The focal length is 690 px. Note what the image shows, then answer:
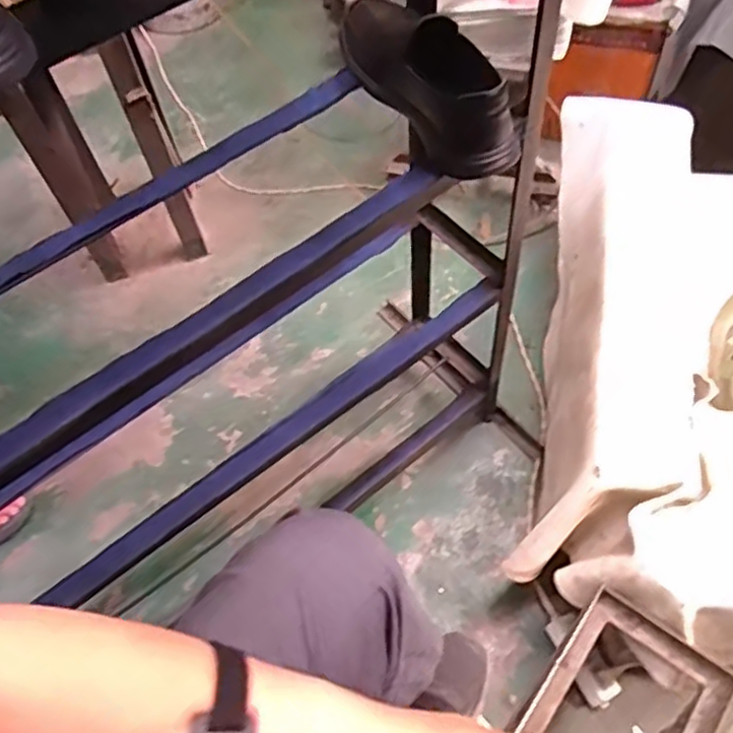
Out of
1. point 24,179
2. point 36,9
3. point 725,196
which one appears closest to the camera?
point 36,9

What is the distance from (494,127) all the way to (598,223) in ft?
1.82

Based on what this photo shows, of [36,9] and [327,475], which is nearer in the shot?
[36,9]

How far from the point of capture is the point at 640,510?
0.88 m

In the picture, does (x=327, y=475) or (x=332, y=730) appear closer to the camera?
(x=332, y=730)

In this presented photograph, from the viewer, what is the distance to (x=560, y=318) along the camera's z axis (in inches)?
50.41

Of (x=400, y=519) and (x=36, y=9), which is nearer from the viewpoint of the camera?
(x=36, y=9)

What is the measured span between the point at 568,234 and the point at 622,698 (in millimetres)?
809

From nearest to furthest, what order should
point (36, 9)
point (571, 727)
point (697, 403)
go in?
point (36, 9)
point (697, 403)
point (571, 727)

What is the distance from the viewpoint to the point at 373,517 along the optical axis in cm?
122.6

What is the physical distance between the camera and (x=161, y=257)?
5.138 feet

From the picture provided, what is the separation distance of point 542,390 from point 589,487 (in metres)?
0.43

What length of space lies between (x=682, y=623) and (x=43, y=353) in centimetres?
130.2

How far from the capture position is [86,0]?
0.36 meters

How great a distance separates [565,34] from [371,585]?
3.806 ft

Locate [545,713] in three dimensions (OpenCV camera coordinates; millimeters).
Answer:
(216, 417, 835)

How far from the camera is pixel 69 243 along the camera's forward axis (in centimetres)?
69.7

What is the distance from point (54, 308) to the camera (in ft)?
4.86

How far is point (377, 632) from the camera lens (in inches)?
17.77

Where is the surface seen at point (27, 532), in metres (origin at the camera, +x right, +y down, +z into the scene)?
(-0.603, 0.296, 1.258)

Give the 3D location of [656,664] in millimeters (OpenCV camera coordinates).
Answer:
(375, 385, 891)

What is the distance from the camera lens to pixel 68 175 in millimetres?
1330

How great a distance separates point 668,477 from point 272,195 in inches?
42.13
